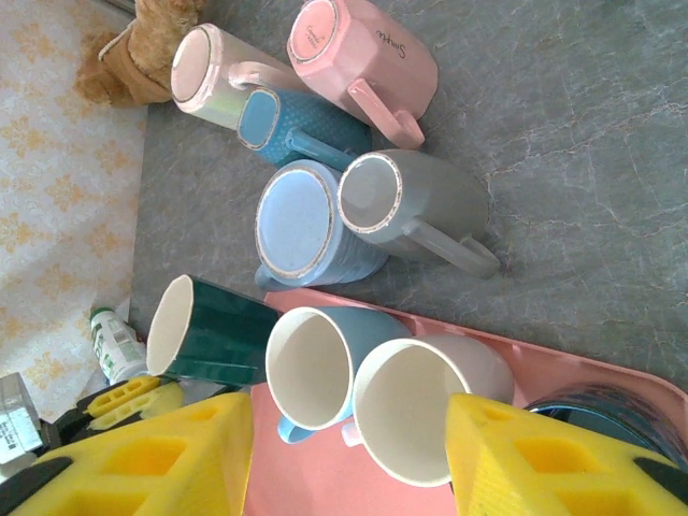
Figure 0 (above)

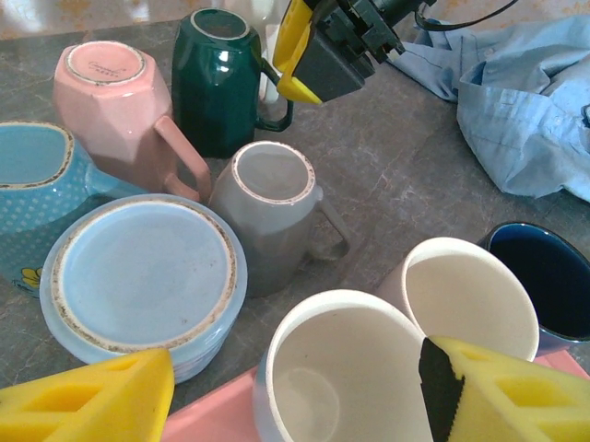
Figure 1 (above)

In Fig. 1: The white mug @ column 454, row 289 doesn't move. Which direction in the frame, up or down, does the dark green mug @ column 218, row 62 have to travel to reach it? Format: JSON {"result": "down"}
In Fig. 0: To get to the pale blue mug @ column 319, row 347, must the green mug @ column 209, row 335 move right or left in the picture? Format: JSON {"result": "right"}
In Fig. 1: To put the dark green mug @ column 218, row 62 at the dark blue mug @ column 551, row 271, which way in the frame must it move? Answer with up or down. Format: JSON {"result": "down"}
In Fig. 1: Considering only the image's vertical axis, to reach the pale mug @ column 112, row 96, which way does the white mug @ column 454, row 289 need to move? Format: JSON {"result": "up"}
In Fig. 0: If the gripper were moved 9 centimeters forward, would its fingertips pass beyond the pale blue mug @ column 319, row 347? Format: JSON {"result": false}
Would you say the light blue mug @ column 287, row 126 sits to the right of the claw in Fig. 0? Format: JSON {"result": false}
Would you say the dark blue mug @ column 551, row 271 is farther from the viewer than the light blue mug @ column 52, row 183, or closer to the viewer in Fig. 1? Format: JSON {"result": "farther"}
